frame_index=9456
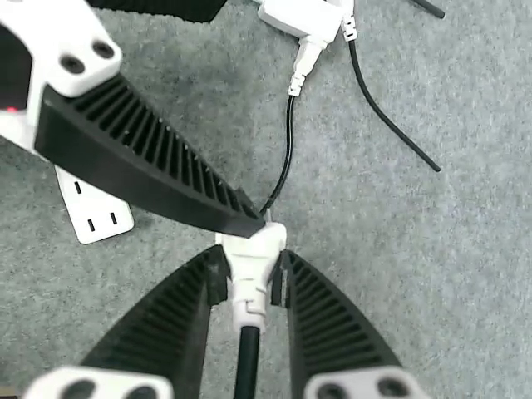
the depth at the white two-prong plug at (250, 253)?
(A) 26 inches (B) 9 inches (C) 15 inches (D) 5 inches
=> D
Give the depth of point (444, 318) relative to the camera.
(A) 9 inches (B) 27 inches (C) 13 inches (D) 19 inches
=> C
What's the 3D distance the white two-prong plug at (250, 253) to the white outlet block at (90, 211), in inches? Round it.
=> 5 inches.
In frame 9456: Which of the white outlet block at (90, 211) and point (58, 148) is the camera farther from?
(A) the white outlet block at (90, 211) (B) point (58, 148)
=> A
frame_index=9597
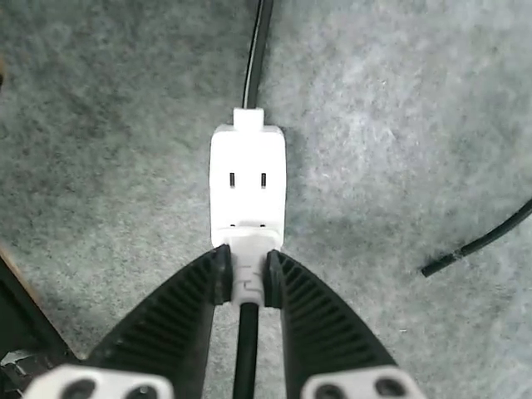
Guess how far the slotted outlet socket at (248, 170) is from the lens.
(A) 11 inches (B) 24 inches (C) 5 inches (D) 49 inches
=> C
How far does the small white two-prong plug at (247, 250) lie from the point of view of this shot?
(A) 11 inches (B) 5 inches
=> B
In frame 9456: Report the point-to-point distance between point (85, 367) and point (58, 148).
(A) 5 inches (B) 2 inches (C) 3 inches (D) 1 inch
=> B
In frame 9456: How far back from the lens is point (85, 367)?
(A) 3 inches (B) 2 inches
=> A
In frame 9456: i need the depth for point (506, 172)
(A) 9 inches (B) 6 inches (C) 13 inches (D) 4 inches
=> C
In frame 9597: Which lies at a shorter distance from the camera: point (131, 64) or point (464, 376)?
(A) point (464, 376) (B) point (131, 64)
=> B
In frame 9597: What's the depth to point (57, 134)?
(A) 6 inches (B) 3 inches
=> A
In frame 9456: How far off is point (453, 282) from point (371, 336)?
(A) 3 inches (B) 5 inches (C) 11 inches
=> C
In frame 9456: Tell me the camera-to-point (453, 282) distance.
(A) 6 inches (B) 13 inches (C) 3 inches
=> B
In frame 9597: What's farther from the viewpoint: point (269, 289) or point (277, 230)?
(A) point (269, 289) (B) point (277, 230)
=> B
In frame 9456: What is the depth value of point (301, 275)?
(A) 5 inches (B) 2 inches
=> A
